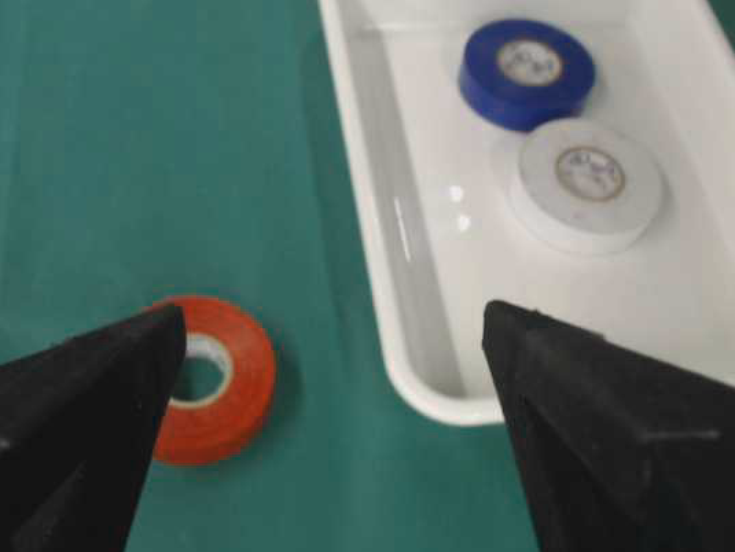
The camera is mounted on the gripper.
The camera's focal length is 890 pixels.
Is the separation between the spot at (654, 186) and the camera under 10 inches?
no
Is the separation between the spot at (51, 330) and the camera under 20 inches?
yes
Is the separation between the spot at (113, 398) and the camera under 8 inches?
yes
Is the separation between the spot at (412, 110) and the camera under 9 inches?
no
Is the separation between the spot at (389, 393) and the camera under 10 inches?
no
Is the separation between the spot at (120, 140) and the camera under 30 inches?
yes
